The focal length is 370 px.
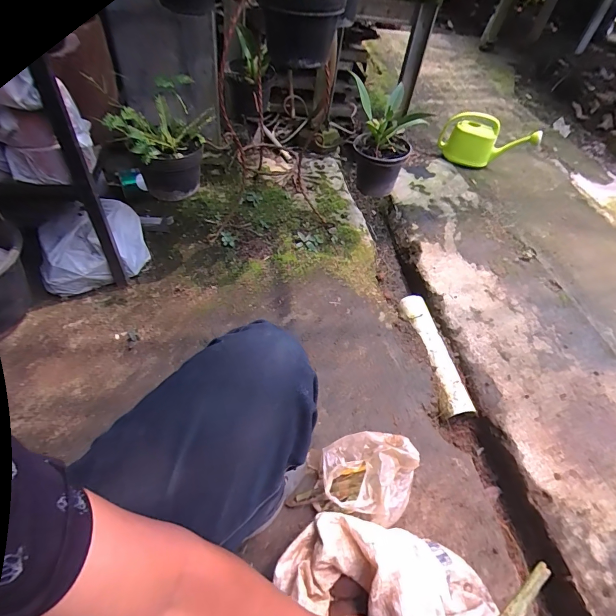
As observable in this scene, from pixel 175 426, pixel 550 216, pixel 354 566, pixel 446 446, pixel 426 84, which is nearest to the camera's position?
pixel 175 426

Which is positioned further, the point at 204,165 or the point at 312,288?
the point at 204,165

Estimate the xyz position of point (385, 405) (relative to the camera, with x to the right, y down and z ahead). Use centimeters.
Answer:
(18.6, 23.5, 88.7)

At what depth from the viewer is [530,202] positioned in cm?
155.9

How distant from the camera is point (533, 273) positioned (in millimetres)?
1246

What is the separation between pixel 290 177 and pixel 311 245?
14.76 inches

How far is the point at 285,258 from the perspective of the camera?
1.177 meters

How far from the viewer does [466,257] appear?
4.175ft

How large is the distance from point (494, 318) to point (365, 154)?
2.032ft

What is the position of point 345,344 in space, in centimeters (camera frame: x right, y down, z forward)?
(10.3, 9.9, 100.2)

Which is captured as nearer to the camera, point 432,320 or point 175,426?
point 175,426

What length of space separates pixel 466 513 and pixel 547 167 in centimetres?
176.4

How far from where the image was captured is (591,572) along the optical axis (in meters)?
0.701

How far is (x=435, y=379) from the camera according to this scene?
978 millimetres

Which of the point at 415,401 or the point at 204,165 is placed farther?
the point at 204,165

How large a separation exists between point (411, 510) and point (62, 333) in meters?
0.920

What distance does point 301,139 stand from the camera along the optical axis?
1.643 m

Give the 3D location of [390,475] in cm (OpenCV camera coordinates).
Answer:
(15.9, 32.3, 70.6)

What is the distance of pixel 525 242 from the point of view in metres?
1.352

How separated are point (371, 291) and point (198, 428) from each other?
89.4cm

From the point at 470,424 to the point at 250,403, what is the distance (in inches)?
29.78

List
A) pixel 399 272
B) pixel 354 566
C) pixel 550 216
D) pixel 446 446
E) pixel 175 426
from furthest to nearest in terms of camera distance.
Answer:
pixel 550 216 > pixel 399 272 > pixel 446 446 > pixel 354 566 > pixel 175 426

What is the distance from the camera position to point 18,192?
2.669 ft
